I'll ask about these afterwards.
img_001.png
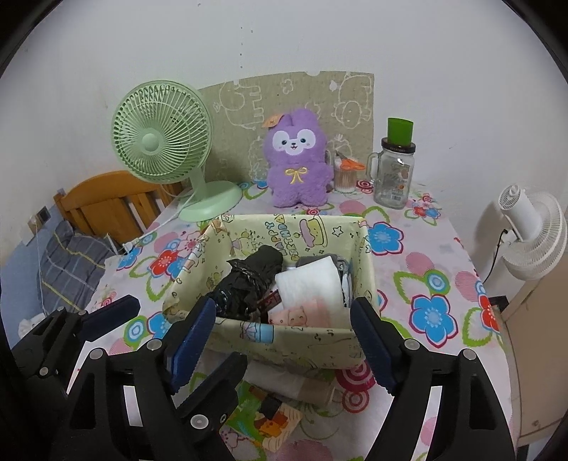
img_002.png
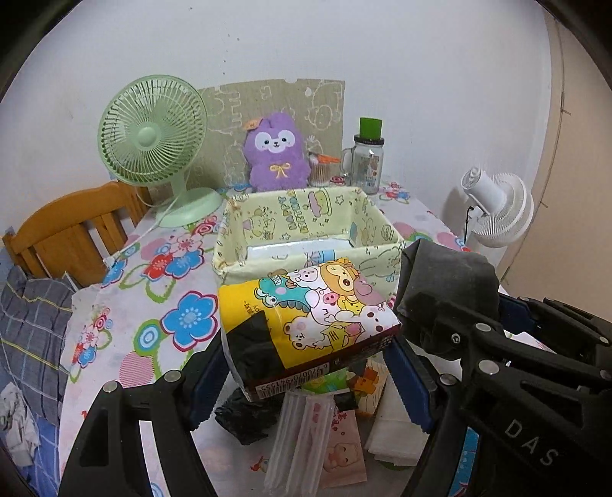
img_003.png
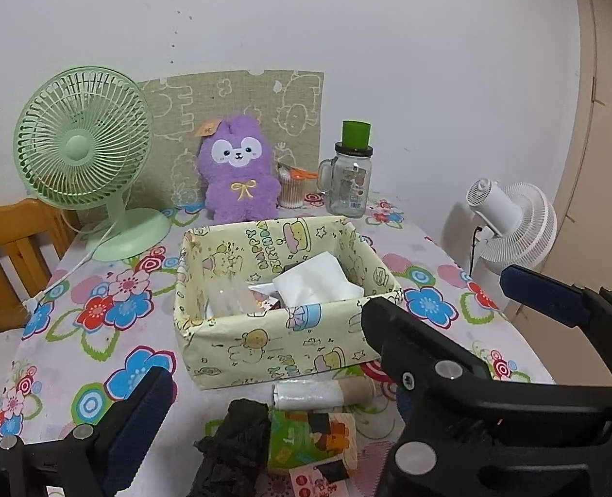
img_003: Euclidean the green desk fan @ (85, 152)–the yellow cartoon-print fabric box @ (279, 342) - 34.3 cm
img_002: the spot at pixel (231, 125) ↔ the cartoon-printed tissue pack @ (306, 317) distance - 58.0 cm
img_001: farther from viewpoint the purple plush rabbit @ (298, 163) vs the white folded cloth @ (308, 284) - the purple plush rabbit
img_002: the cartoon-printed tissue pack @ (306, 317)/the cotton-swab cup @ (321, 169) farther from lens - the cotton-swab cup
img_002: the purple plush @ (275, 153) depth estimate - 46.5 cm
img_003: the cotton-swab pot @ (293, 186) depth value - 58.8 cm
